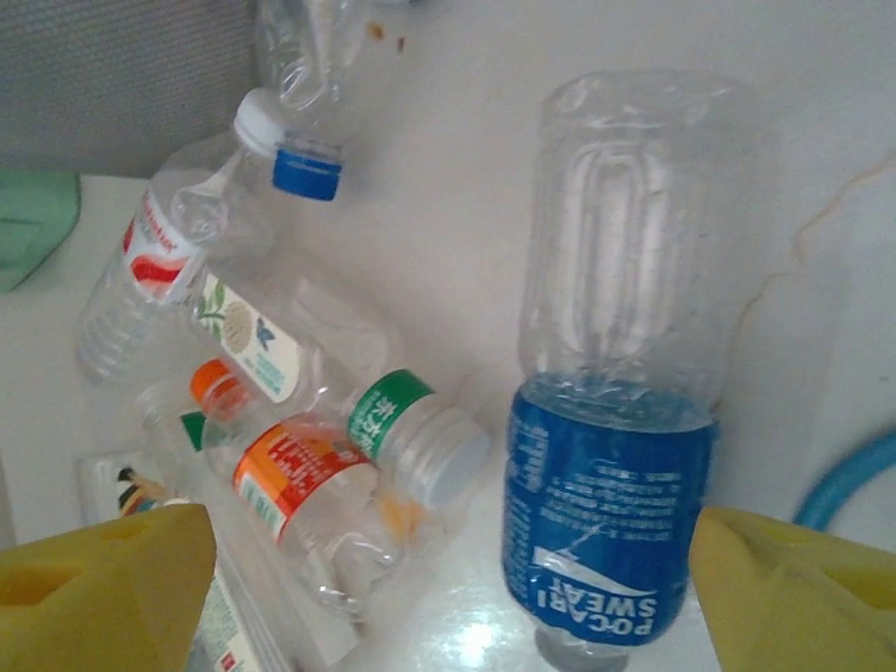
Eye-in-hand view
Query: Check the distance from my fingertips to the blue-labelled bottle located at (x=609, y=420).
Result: It measures 73 mm.
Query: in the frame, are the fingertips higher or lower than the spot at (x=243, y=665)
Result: In the frame, the fingertips appear higher than the spot at (x=243, y=665).
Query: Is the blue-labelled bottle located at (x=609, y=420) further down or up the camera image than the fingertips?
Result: The blue-labelled bottle located at (x=609, y=420) is further up in the camera image.
